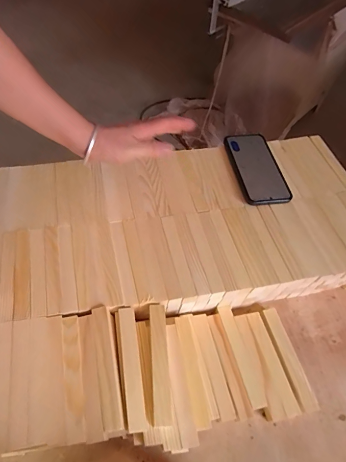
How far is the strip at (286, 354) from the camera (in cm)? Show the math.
Edges: (266, 309), (312, 412)
Actual span across the view ~ 16.4 cm
Span in pixels = sqrt((312 - 266)**2 + (412 - 309)**2) = 113 px
Focal length ~ 320 px
Depth = focal length * actual span / span in pixels = 320 * 16.4 / 113 = 46.4 cm
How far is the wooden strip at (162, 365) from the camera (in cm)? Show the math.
Edges: (156, 304), (163, 427)
Actual span across the view ~ 15.1 cm
Span in pixels = sqrt((163 - 156)**2 + (427 - 304)**2) = 123 px
Depth = focal length * actual span / span in pixels = 320 * 15.1 / 123 = 39.3 cm
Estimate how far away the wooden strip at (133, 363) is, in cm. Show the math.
Edges: (123, 308), (139, 433)
Actual span across the view ~ 15.6 cm
Span in pixels = sqrt((139 - 123)**2 + (433 - 308)**2) = 126 px
Depth = focal length * actual span / span in pixels = 320 * 15.6 / 126 = 39.6 cm
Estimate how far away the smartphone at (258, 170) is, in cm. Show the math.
Edges: (238, 135), (272, 204)
Actual span across the view ~ 13.5 cm
Span in pixels = sqrt((272 - 238)**2 + (204 - 135)**2) = 77 px
Depth = focal length * actual span / span in pixels = 320 * 13.5 / 77 = 56.1 cm
